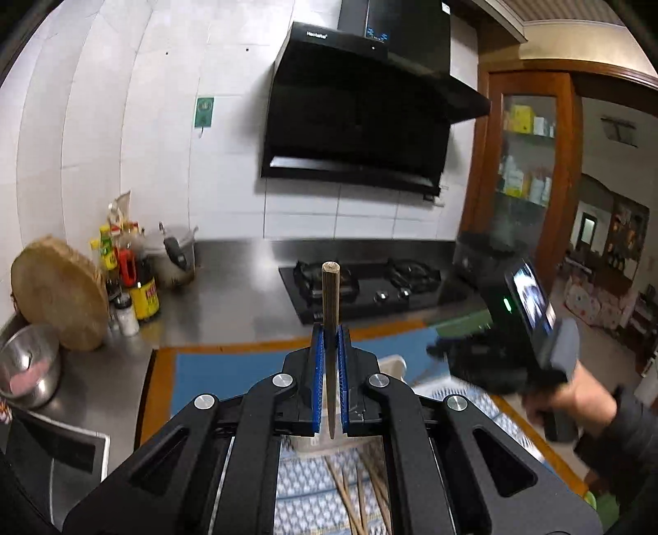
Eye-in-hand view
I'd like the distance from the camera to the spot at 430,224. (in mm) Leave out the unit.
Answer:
1369
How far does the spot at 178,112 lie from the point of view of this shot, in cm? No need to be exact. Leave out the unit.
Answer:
72
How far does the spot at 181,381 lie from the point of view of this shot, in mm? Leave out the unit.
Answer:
423
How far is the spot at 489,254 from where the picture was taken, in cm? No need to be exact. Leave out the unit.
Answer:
102
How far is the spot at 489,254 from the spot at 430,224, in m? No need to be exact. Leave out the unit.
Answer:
0.43
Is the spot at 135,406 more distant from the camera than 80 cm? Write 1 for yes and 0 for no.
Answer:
0
